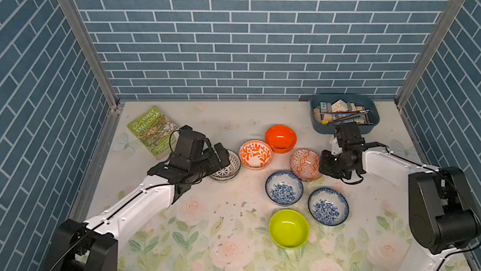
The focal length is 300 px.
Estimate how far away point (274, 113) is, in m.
1.20
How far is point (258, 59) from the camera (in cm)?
111.4
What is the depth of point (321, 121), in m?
1.13
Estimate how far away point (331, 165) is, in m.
0.88
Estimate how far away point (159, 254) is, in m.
0.85
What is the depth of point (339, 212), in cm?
90.9
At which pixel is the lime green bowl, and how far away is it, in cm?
(290, 229), 89.3 cm
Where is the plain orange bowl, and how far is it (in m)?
(280, 138), 1.086 m
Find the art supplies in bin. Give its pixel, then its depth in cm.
(340, 112), 116.7 cm
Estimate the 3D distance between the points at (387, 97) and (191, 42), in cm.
83.6
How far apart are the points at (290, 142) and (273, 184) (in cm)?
17.5
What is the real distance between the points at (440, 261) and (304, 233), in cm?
38.0
